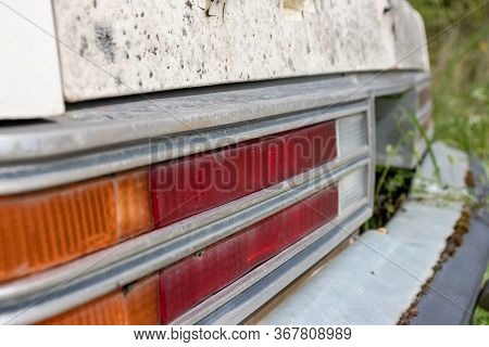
From the lens, the amber turn signal lens near (116, 308) is about 493 mm away.
